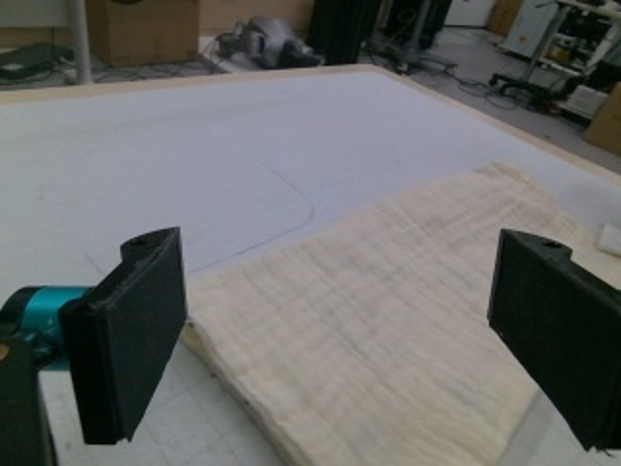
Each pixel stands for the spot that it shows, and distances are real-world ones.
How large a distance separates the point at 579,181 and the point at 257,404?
0.429 metres

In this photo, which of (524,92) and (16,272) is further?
(524,92)

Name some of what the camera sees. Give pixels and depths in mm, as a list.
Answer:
- cloth (391, 311): 225 mm

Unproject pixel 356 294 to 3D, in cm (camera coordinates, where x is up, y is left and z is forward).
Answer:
(-3.3, -2.4, 23.0)

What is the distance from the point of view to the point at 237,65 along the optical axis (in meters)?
2.388

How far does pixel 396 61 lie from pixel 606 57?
4.769 ft

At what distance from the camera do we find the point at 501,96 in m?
3.161

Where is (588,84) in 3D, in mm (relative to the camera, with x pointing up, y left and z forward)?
(1039, -1945, 2985)

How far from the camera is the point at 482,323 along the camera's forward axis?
9.02 inches

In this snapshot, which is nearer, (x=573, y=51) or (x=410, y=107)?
(x=410, y=107)

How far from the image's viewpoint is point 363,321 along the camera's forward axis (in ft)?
0.709

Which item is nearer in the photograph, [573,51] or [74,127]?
[74,127]

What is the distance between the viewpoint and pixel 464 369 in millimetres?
204

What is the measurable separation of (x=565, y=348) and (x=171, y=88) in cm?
41.3

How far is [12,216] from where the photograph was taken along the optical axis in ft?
0.721

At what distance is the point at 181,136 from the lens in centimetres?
33.1

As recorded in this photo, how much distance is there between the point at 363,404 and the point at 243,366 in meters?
0.053

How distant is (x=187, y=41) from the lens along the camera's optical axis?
228.7 cm
